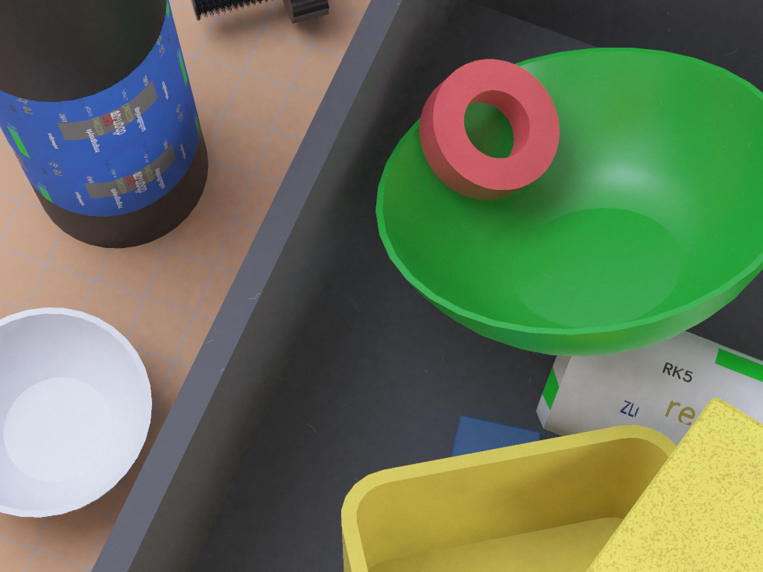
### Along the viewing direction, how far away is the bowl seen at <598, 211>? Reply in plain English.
Estimated at 705 mm.

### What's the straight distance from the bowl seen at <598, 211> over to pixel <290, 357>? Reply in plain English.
Just about 163 mm.

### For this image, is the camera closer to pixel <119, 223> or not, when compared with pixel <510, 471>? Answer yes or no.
No.

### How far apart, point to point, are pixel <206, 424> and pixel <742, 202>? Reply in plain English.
254 mm

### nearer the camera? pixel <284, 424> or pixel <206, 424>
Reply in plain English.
Pixel <206, 424>, it seems.

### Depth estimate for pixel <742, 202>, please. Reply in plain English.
664 mm.

